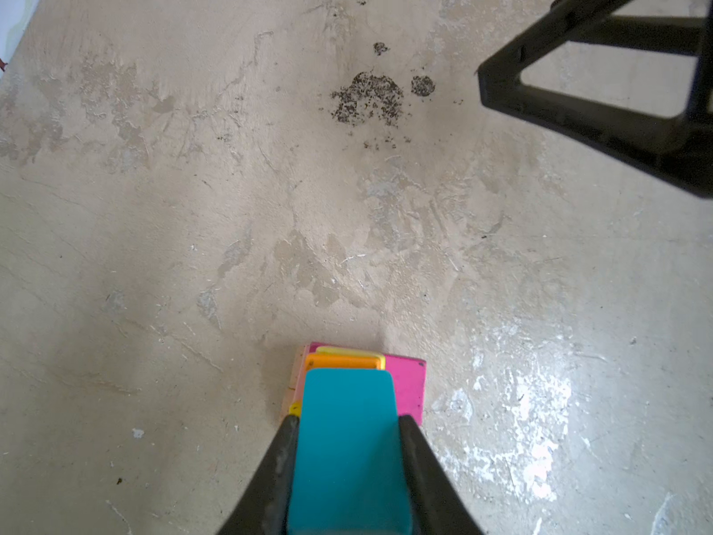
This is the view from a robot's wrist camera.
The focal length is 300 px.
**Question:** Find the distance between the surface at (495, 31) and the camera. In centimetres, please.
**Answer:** 24.5 cm.

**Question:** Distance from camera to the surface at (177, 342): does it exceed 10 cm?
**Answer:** Yes.

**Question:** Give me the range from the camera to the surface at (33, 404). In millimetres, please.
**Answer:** 201 mm.

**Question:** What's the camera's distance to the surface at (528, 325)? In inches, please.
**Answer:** 7.8 in.

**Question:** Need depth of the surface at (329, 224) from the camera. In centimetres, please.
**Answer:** 21.7 cm.

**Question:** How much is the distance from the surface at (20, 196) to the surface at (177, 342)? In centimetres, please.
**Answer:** 18.3 cm.

